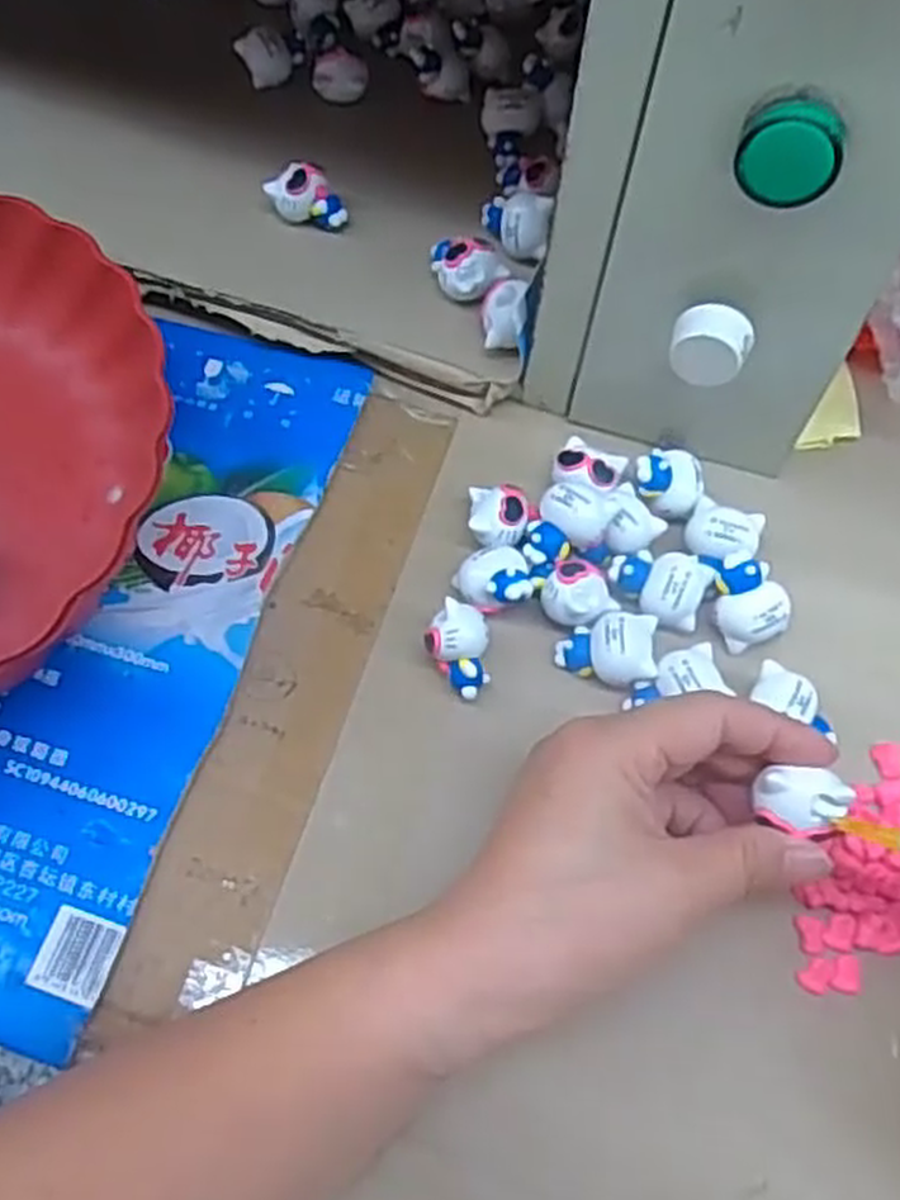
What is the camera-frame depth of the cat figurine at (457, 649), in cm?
34.9
